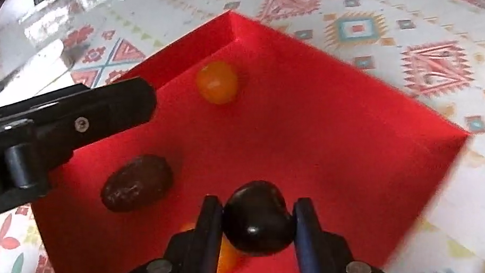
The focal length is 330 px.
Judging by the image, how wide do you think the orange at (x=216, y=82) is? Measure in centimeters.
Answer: 3.1 centimetres
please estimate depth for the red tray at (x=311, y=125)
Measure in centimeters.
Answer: 23.1 centimetres
